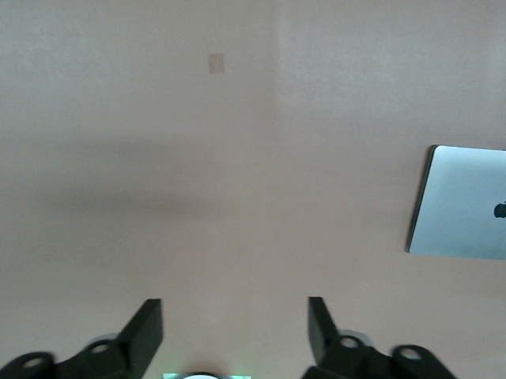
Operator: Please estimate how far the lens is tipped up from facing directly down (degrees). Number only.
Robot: 16
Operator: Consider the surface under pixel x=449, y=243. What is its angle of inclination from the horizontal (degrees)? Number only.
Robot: 1
